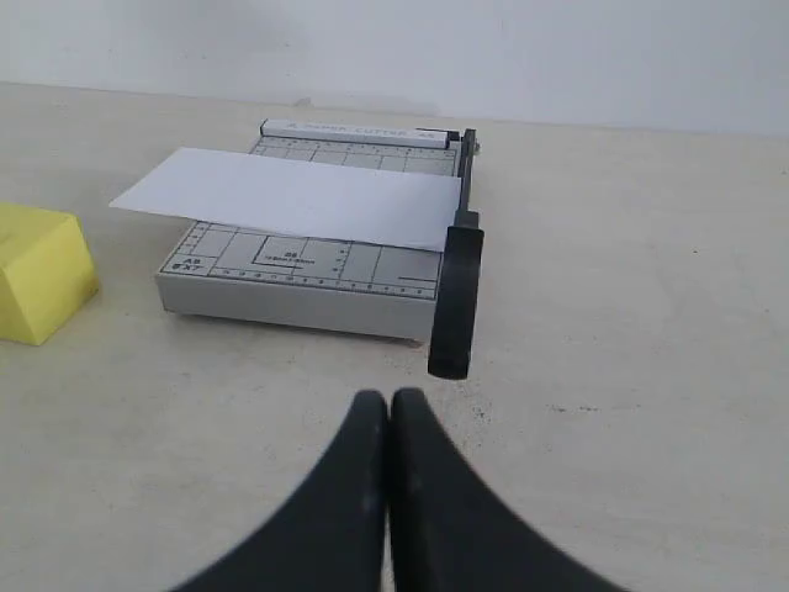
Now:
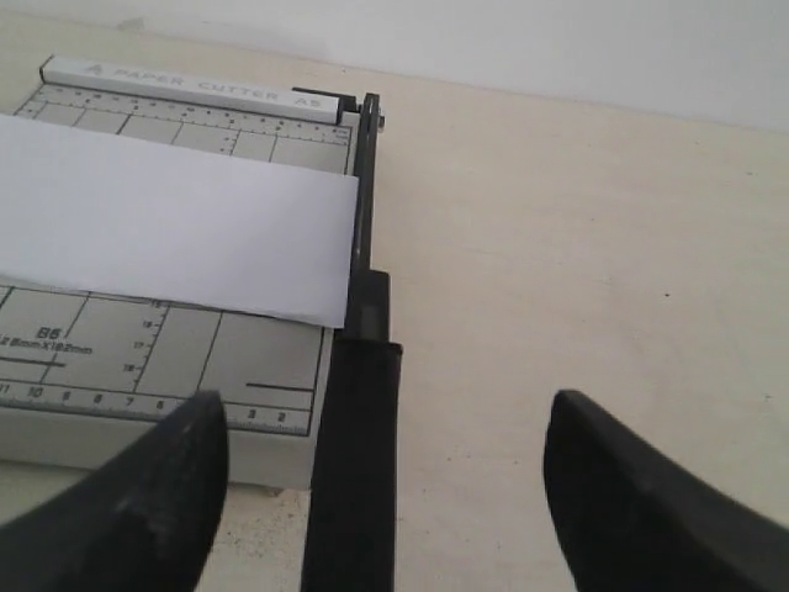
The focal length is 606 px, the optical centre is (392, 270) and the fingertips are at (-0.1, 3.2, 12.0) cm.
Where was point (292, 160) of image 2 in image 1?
[417, 170]
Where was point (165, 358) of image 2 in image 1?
[353, 266]
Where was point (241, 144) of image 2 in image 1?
[384, 163]
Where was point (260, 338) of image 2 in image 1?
[405, 258]
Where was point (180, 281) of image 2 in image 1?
[355, 229]
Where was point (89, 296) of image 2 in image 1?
[308, 239]
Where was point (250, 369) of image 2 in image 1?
[400, 271]
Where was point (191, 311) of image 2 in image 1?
[364, 246]
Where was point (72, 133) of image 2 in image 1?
[284, 161]
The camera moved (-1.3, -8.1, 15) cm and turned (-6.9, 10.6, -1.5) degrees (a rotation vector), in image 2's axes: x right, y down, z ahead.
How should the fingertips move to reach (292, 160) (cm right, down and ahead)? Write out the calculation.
Same point in image 1: (417, 170)
Lens distortion: small
Without the rotation = (417, 170) rotated by (6.9, -10.6, 1.5) degrees = (307, 91)
Parallax in y = 91 - 160 = -69 px
Pixels from centre = 91 - 270 = -179 px
Depth = (focal length · move down - pixels from centre · move ahead) / parallax = (606 · (-8.1) - (-179) · 15) / (-69) = (-4908.6 - (-2685)) / (-69) = -2223.6 / (-69) = 32.2 cm
Right of the camera = (x - centre x) · depth / focal length = (292 - 392) · 32.2 / 606 = -5.3 cm
Down from the camera = (y - centre y) · depth / focal length = (160 - 270) · 32.2 / 606 = -5.8 cm
From the fingertips = (right, down, depth) - fingertips = (-5.3, -5.8, 32.2) - (-0.1, 3.2, 12.0) = (-5.2, -9.0, 20.2) cm
Is that point where the fingertips would close? no
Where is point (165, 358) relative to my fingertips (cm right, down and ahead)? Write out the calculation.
Same point in image 1: (353, 266)
Lens distortion: small
Without the rotation = (353, 266) rotated by (6.9, -10.6, 1.5) degrees = (238, 189)
Parallax in y = 189 - 358 = -169 px
Pixels from centre = 189 - 270 = -81 px
Depth = (focal length · move down - pixels from centre · move ahead) / parallax = (606 · (-8.1) - (-81) · 15) / (-169) = (-4908.6 - (-1215)) / (-169) = -3693.6 / (-169) = 21.9 cm
Right of the camera = (x - centre x) · depth / focal length = (165 - 392) · 21.9 / 606 = -8.2 cm
Down from the camera = (y - centre y) · depth / focal length = (358 - 270) · 21.9 / 606 = 3.2 cm
From the fingertips = (right, down, depth) - fingertips = (-8.2, 3.2, 21.9) - (-0.1, 3.2, 12.0) = (-8.1, 0.0, 9.9) cm
Is that point where the fingertips would close? no
